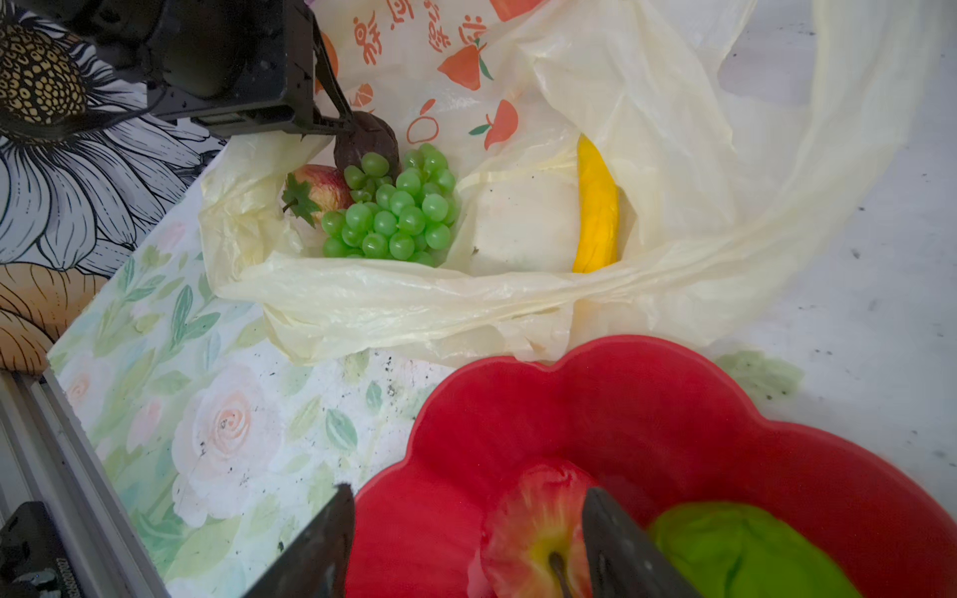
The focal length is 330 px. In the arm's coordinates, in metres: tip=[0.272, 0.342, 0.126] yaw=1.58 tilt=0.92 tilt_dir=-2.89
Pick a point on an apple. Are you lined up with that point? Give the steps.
Apple: pixel (539, 528)
Going straight down, the gripper lands at: (501, 498)
Error right in the picture ~ 0.015 m
Error up in the picture ~ -0.009 m
Picture right, in the arm's axes = (cos(yaw), sin(yaw)) = (cos(1.58), sin(1.58)) = (-0.009, 1.000)
Picture up, in the arm's axes = (-sin(yaw), cos(yaw)) = (-1.000, -0.009)
Move = error right * picture right + error up * picture up = 0.015 * (-0.009, 1.000) + (-0.009) * (-1.000, -0.009) = (0.009, 0.015) m
Goal = tip + move = (0.272, 0.342) + (0.009, 0.015) = (0.281, 0.357) m
Length of the move = sqrt(0.009**2 + 0.015**2) = 0.017 m
Lined up (within 0.02 m)? 0.017 < 0.02, so yes
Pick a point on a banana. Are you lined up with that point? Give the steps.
Banana: pixel (598, 207)
Going straight down, the gripper lands at: (501, 498)
Error right in the picture ~ 0.064 m
Error up in the picture ~ 0.157 m
Picture right, in the arm's axes = (cos(yaw), sin(yaw)) = (cos(1.58), sin(1.58)) = (-0.009, 1.000)
Picture up, in the arm's axes = (-sin(yaw), cos(yaw)) = (-1.000, -0.009)
Move = error right * picture right + error up * picture up = 0.064 * (-0.009, 1.000) + 0.157 * (-1.000, -0.009) = (-0.158, 0.063) m
Goal = tip + move = (0.272, 0.342) + (-0.158, 0.063) = (0.114, 0.405) m
Length of the move = sqrt((-0.158)**2 + 0.063**2) = 0.170 m
Lined up (within 0.02 m)? 0.170 >= 0.02, so no
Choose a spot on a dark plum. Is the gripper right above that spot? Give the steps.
Dark plum: pixel (368, 137)
Going straight down, the gripper lands at: (501, 498)
Error right in the picture ~ -0.105 m
Error up in the picture ~ 0.250 m
Picture right, in the arm's axes = (cos(yaw), sin(yaw)) = (cos(1.58), sin(1.58)) = (-0.009, 1.000)
Picture up, in the arm's axes = (-sin(yaw), cos(yaw)) = (-1.000, -0.009)
Move = error right * picture right + error up * picture up = -0.105 * (-0.009, 1.000) + 0.250 * (-1.000, -0.009) = (-0.249, -0.107) m
Goal = tip + move = (0.272, 0.342) + (-0.249, -0.107) = (0.023, 0.235) m
Length of the move = sqrt((-0.249)**2 + (-0.107)**2) = 0.271 m
Lined up (within 0.02 m)? 0.271 >= 0.02, so no
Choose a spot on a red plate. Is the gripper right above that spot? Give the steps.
Red plate: pixel (647, 404)
Going straight down, the gripper lands at: (501, 498)
Error right in the picture ~ 0.069 m
Error up in the picture ~ 0.039 m
Picture right, in the arm's axes = (cos(yaw), sin(yaw)) = (cos(1.58), sin(1.58)) = (-0.009, 1.000)
Picture up, in the arm's axes = (-sin(yaw), cos(yaw)) = (-1.000, -0.009)
Move = error right * picture right + error up * picture up = 0.069 * (-0.009, 1.000) + 0.039 * (-1.000, -0.009) = (-0.040, 0.069) m
Goal = tip + move = (0.272, 0.342) + (-0.040, 0.069) = (0.232, 0.411) m
Length of the move = sqrt((-0.040)**2 + 0.069**2) = 0.080 m
Lined up (within 0.02 m)? 0.080 >= 0.02, so no
